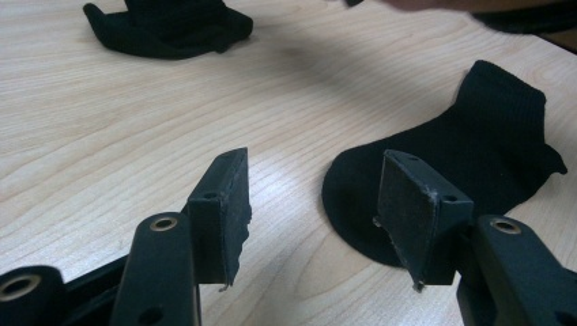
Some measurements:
the flat sock at (464, 169) depth estimate (centimetres):
19.2
the surface at (215, 133) or the surface at (384, 14) farther away:
surface at (384, 14)
depth reading for the surface at (479, 163) (centimetres):
19.8
the surface at (114, 83) depth from viewpoint (centimetres):
18.6
